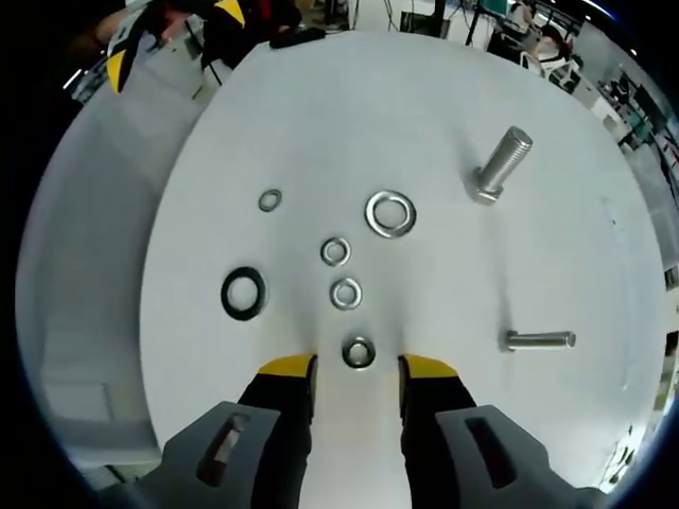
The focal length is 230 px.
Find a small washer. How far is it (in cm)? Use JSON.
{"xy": [335, 262], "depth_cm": 13.7}
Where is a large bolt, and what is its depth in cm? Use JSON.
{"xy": [515, 143], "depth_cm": 9.3}
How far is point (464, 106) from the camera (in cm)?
19.1
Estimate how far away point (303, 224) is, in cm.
14.7
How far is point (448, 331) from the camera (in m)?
0.122
